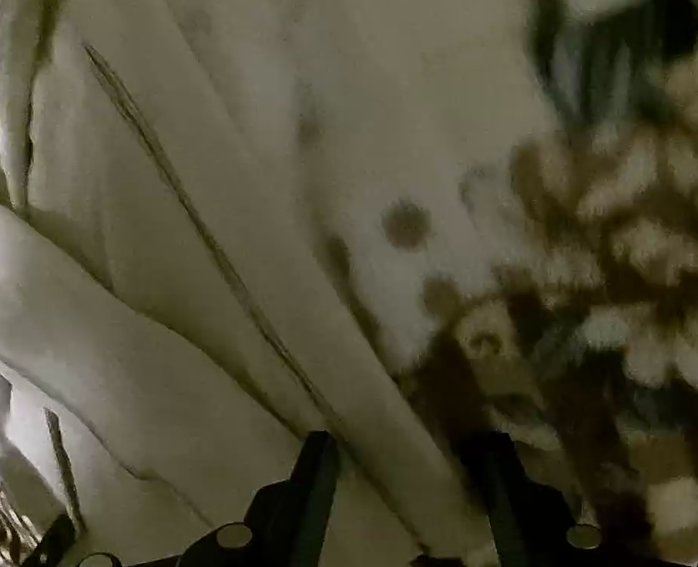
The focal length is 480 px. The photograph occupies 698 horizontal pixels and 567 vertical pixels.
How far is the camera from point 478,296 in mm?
103

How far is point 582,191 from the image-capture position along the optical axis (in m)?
0.086

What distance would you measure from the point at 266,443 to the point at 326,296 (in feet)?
0.161

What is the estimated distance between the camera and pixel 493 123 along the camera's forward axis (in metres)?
0.092

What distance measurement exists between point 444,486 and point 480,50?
4.21 inches

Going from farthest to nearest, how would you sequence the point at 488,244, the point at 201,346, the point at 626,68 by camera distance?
1. the point at 201,346
2. the point at 488,244
3. the point at 626,68

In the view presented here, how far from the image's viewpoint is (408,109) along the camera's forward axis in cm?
9.8

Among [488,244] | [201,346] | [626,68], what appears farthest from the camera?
[201,346]

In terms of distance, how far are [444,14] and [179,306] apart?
107mm

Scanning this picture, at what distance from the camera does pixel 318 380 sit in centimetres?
12.2

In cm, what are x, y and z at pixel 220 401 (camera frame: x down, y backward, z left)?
(3.4, -13.4, 3.9)

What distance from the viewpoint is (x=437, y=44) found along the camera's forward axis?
9.2 cm

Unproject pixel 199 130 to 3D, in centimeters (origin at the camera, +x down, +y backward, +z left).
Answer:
(-4.2, -12.1, 4.2)

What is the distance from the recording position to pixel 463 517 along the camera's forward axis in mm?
116

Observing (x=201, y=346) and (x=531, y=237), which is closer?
(x=531, y=237)

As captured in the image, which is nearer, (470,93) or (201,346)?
(470,93)

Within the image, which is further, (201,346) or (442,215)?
(201,346)

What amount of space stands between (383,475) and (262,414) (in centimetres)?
3.9

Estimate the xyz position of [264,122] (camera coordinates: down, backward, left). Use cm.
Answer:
(-4.1, -11.5, 2.2)

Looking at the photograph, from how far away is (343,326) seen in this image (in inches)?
4.60

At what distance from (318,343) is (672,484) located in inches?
3.80

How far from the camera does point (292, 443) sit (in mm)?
130

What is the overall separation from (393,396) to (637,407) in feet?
0.196
